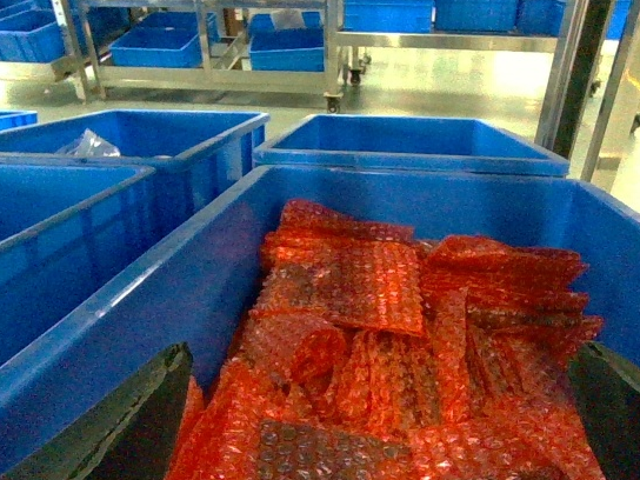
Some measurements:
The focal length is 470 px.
Q: What distance separates the crate seen at (339, 193) from the camera? In inches, please.
A: It's roughly 21 inches from the lens.
Q: What distance separates the surface at (466, 126) from the camera? In inches, please.
A: It's roughly 36 inches from the lens.
Q: What distance separates the surface at (197, 254) from the camera? In inches, please.
A: It's roughly 13 inches from the lens.
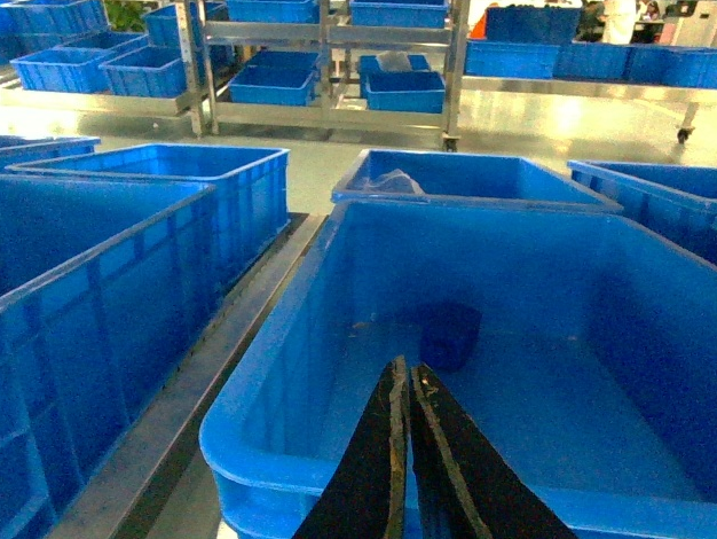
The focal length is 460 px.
Q: What distance separates the blue bin seen at (275, 434) from the camera? In inches, please.
A: It's roughly 10 inches from the lens.
Q: What distance separates the surface at (375, 455) from the camera? In inches, please.
A: It's roughly 3 inches from the lens.
Q: What distance separates the surface at (335, 477) from the camera? In inches, please.
A: It's roughly 3 inches from the lens.
